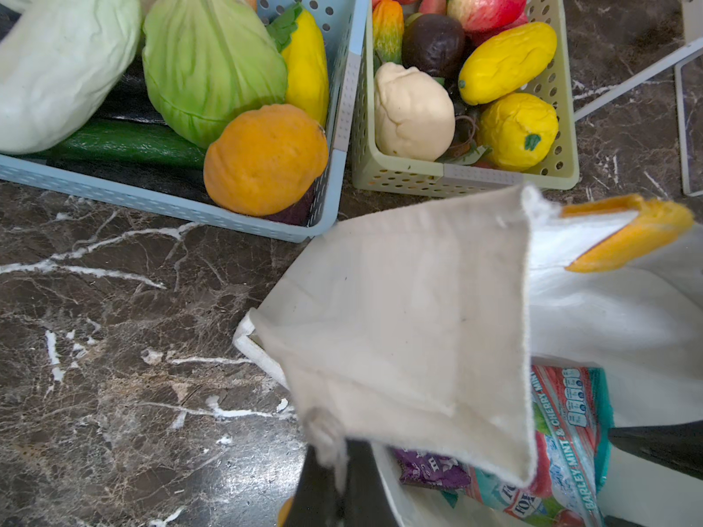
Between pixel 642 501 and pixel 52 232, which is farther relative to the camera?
pixel 52 232

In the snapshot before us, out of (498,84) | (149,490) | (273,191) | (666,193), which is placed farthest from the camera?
(666,193)

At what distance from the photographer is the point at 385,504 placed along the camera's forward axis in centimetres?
6.1

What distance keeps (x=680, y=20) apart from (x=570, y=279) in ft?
2.223

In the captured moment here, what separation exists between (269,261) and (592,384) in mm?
287

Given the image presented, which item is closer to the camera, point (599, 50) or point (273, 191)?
point (273, 191)

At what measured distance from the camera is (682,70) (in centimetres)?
49.5

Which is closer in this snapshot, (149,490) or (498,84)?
(149,490)

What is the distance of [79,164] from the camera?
0.218m

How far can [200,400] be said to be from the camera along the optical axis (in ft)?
0.825

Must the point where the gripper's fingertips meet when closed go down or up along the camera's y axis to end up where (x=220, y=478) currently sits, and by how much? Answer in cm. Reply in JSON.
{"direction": "down", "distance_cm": 12.3}

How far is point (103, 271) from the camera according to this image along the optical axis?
0.799ft

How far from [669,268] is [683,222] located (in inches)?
2.01

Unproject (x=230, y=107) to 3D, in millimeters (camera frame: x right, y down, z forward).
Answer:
(-82, -98, 194)

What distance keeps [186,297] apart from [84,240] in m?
0.096

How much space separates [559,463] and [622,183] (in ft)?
1.267

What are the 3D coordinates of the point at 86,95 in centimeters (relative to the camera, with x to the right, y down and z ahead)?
(-16.9, -10.0, 17.8)

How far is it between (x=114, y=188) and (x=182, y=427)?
188 millimetres

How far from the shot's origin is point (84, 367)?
0.231m

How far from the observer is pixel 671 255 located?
140 mm

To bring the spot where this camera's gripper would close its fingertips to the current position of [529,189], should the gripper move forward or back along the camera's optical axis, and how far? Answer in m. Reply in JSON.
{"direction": "back", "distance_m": 0.022}

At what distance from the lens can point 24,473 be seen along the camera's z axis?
21.3 centimetres

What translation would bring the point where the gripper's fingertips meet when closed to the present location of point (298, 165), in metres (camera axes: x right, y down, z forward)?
(-0.029, -0.110, 0.094)

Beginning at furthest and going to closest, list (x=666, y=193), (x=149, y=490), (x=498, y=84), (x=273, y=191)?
(x=666, y=193), (x=498, y=84), (x=149, y=490), (x=273, y=191)

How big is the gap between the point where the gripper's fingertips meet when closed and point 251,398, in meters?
0.200

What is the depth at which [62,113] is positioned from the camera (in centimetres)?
17.3

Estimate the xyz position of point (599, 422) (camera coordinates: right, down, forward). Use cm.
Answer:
(18.5, 11.1, 22.9)
